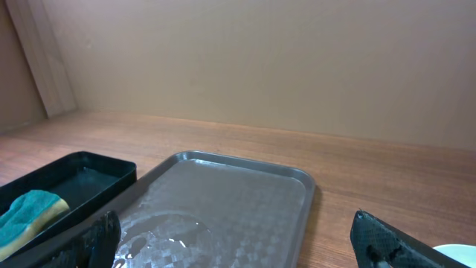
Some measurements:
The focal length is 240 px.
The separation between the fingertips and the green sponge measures 41.4 centimeters.
